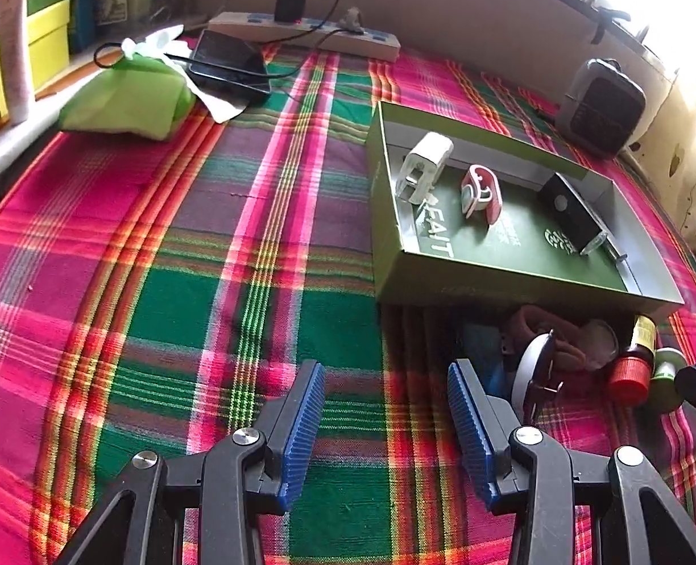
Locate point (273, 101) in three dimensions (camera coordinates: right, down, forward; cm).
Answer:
(-6.5, -14.9, 26.0)

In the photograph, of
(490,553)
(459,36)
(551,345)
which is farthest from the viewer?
(459,36)

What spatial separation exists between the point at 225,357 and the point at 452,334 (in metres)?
0.103

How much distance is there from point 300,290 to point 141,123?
0.534 feet

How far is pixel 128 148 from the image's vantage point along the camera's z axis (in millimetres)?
195

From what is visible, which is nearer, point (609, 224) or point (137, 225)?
point (137, 225)

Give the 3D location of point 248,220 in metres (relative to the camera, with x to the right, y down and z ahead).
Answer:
(-0.053, -0.032, 0.179)

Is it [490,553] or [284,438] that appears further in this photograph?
[490,553]

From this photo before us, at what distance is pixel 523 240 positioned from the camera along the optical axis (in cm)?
21.6

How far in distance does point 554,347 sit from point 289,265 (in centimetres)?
13.1

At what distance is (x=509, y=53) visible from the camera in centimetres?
46.6

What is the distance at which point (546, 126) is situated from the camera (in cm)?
40.3

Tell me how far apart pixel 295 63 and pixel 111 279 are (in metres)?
0.304

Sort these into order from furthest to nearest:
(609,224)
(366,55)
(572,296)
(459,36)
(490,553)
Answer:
(459,36) > (366,55) > (609,224) > (572,296) > (490,553)

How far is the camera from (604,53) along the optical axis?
41.3 cm

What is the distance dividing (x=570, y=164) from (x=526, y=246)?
0.382 ft

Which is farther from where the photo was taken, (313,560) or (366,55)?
(366,55)

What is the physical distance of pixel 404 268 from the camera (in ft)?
0.462

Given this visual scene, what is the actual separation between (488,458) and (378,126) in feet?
0.626

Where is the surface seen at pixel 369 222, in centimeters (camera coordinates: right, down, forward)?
(1.2, -3.4, 19.5)

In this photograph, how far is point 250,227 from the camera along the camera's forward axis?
6.94 inches

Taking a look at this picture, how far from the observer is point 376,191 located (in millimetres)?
189

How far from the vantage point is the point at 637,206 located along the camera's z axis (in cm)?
33.7
